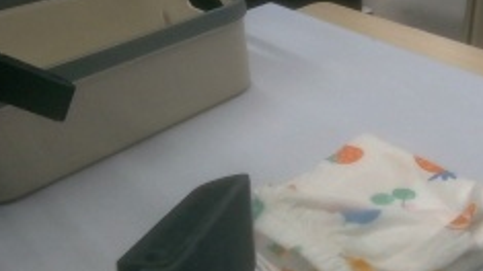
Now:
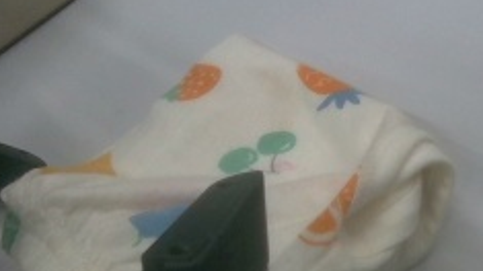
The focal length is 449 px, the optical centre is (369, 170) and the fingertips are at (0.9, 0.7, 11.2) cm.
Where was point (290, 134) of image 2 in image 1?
[412, 191]
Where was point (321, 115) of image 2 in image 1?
[431, 183]
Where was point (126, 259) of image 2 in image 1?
[340, 232]
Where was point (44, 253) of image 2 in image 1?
[280, 225]
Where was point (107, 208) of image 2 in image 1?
[314, 208]
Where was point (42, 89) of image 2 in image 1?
[235, 141]
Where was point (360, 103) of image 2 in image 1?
[457, 178]
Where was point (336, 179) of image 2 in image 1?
[450, 211]
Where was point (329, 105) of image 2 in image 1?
[437, 178]
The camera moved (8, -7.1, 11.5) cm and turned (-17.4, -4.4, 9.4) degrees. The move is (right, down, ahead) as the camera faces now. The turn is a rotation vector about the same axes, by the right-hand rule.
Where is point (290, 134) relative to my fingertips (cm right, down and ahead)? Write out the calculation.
Same point in image 1: (412, 191)
Lens distortion: small
Corrected for the turn = (412, 191) rotated by (17.4, 4.4, -9.4) degrees = (441, 41)
Parallax in x = 441 - 290 = 151 px
Pixels from centre = 441 - 369 = 72 px
Depth = (focal length × move right - pixels from centre × move ahead) / parallax = (449 × 8 - 72 × 11.5) / 151 = (3592 - 828) / 151 = 2764 / 151 = 18.3 cm
Right of the camera = (x - centre x) × depth / focal length = (290 - 369) × 18.3 / 449 = -3.2 cm
Down from the camera = (y - centre y) × depth / focal length = (134 - 170) × 18.3 / 449 = -1.5 cm
Offset = (right, down, depth) - fingertips = (-3.2, -1.5, 18.3) - (0.9, 0.7, 11.2) = (-4.1, -2.2, 7.1) cm
Between the fingers? no
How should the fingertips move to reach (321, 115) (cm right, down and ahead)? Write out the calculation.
Same point in image 1: (431, 183)
Lens distortion: small
Corrected for the turn = (431, 183) rotated by (17.4, 4.4, -9.4) degrees = (460, 29)
Parallax in x = 460 - 321 = 139 px
Pixels from centre = 460 - 369 = 91 px
Depth = (focal length × move right - pixels from centre × move ahead) / parallax = (449 × 8 - 91 × 11.5) / 139 = (3592 - 1046.5) / 139 = 2545.5 / 139 = 18.3 cm
Right of the camera = (x - centre x) × depth / focal length = (321 - 369) × 18.3 / 449 = -2.0 cm
Down from the camera = (y - centre y) × depth / focal length = (115 - 170) × 18.3 / 449 = -2.2 cm
Offset = (right, down, depth) - fingertips = (-2.0, -2.2, 18.3) - (0.9, 0.7, 11.2) = (-2.9, -2.9, 7.1) cm
Between the fingers? no
